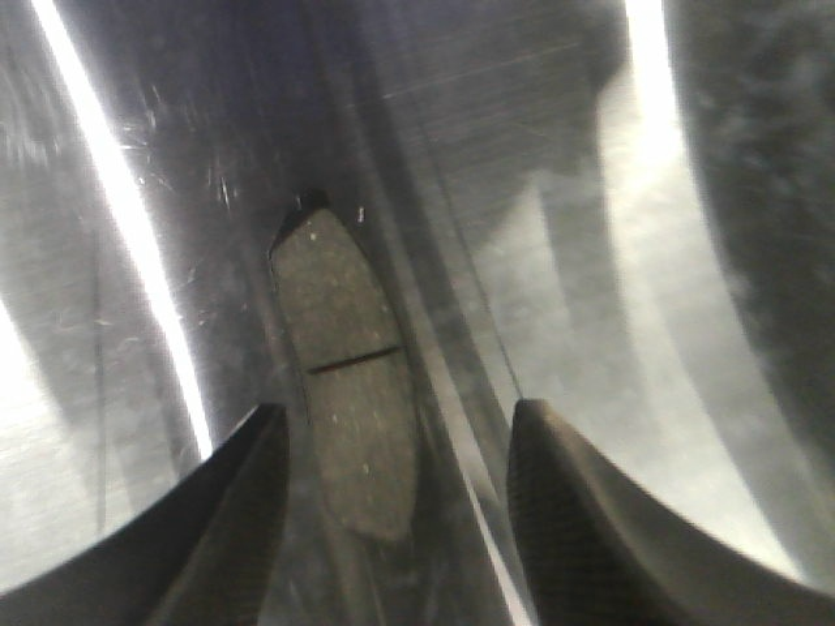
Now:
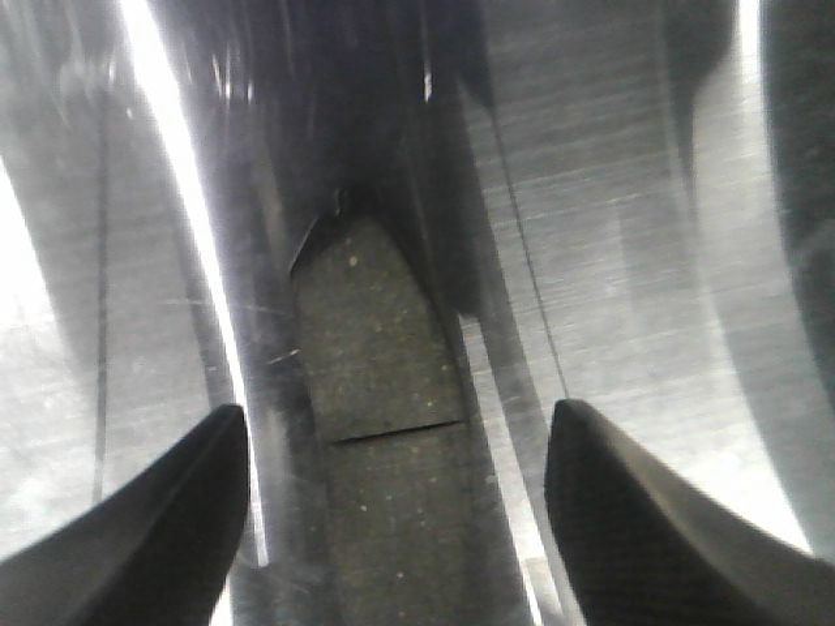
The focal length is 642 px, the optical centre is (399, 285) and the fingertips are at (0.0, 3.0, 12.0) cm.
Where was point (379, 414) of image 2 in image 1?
[340, 346]
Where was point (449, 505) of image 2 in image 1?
[397, 410]
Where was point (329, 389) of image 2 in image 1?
[303, 331]
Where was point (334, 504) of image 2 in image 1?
[313, 417]
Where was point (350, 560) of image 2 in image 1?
[328, 460]
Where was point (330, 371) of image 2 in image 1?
[303, 317]
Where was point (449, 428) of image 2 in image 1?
[392, 353]
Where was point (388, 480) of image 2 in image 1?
[351, 396]
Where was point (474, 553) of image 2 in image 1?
[421, 451]
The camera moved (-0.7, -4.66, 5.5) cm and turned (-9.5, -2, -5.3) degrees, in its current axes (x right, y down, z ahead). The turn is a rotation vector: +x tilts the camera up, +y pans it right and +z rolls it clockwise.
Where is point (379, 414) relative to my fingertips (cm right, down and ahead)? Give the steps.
Match in image 1: (340, 346)
Lens distortion: small
Corrected for the turn = (340, 346) rotated by (9.5, 2, 5.3) degrees = (362, 235)
Parallax in y = 235 - 414 = -179 px
Pixels from centre = 235 - 285 = -50 px
Depth = (focal length * move down - pixels from centre * move ahead) / parallax = (642 * (-4.66) - (-50) * 5.5) / (-179) = (-2991.72 - (-275)) / (-179) = -2716.72 / (-179) = 15.2 cm
Right of the camera = (x - centre x) * depth / focal length = (379 - 399) * 15.2 / 642 = -0.5 cm
Down from the camera = (y - centre y) * depth / focal length = (414 - 285) * 15.2 / 642 = 3.1 cm
From the fingertips = (right, down, depth) - fingertips = (-0.5, 3.1, 15.2) - (0.0, 3.0, 12.0) = (-0.5, 0.1, 3.2) cm
Between the fingers? no
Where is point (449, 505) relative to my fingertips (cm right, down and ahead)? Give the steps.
Match in image 1: (397, 410)
Lens distortion: small
Corrected for the turn = (397, 410) rotated by (9.5, 2, 5.3) degrees = (413, 302)
Parallax in y = 302 - 505 = -203 px
Pixels from centre = 302 - 285 = 17 px
Depth = (focal length * move down - pixels from centre * move ahead) / parallax = (642 * (-4.66) - 17 * 5.5) / (-203) = (-2991.72 - 93.5) / (-203) = -3085.22 / (-203) = 15.2 cm
Right of the camera = (x - centre x) * depth / focal length = (449 - 399) * 15.2 / 642 = 1.2 cm
Down from the camera = (y - centre y) * depth / focal length = (505 - 285) * 15.2 / 642 = 5.2 cm
From the fingertips = (right, down, depth) - fingertips = (1.2, 5.2, 15.2) - (0.0, 3.0, 12.0) = (1.2, 2.2, 3.2) cm
Between the fingers? no
